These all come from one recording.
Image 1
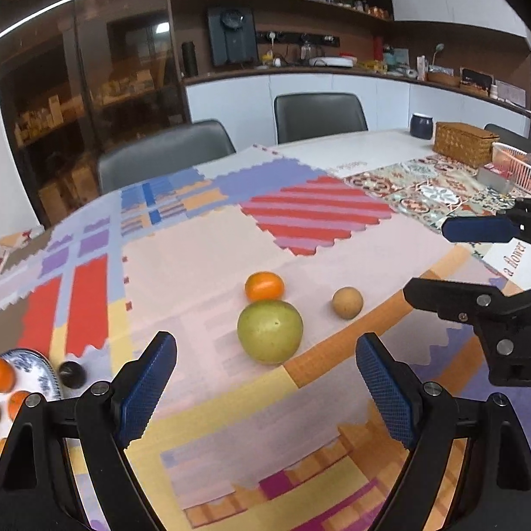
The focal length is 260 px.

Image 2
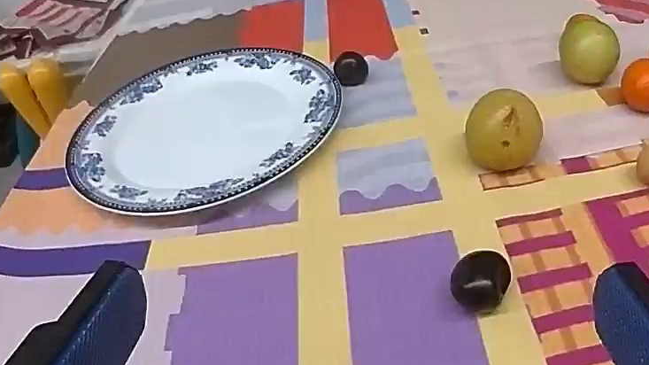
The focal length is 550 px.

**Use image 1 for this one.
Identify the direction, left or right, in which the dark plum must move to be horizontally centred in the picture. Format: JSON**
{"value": "right"}

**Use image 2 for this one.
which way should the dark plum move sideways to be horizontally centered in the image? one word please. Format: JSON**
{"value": "left"}

